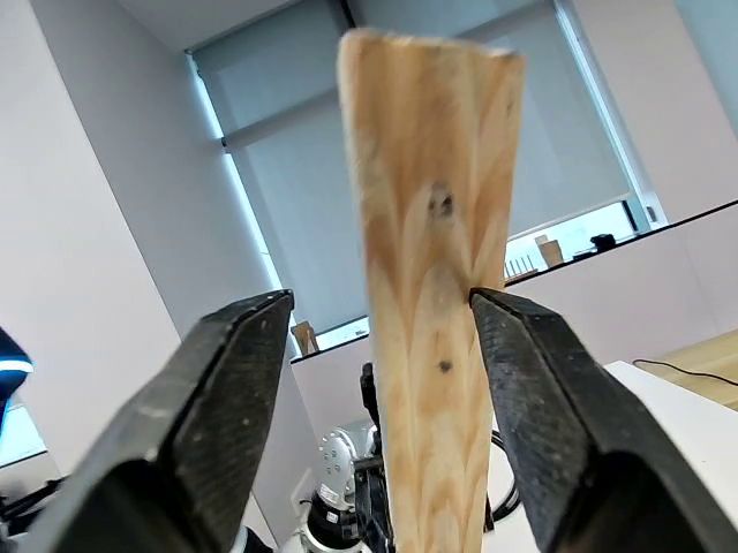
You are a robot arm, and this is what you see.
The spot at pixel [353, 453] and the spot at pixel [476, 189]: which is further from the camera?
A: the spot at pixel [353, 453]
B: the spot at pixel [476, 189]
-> A
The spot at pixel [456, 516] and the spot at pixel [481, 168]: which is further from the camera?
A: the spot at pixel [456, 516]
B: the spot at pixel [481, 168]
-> A
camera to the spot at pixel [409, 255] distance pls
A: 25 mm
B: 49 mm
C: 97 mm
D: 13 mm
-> C
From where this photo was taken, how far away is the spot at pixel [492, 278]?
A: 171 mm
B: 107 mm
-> B
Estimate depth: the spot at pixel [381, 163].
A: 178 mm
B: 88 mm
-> B
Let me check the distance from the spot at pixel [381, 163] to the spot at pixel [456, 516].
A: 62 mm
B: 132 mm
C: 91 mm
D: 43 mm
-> B
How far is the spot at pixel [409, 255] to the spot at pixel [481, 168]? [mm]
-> 31 mm
